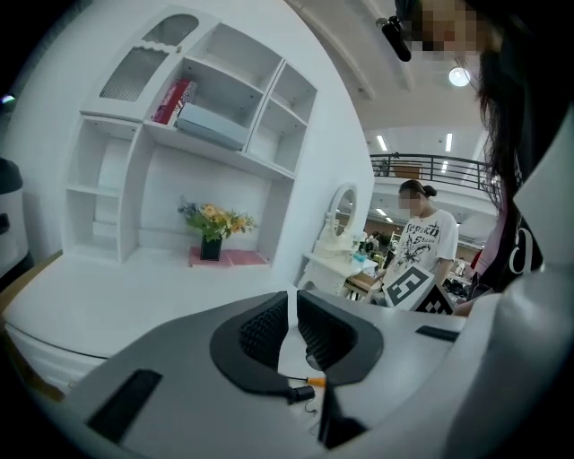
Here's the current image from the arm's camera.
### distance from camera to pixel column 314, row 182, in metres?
Close to 1.125 metres.

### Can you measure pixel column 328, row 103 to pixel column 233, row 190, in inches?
That's roughly 48.4 inches.

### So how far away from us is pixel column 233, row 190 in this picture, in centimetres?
73.4 centimetres, roughly.

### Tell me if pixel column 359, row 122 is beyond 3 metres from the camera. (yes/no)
no

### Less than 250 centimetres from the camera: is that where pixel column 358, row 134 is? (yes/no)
yes

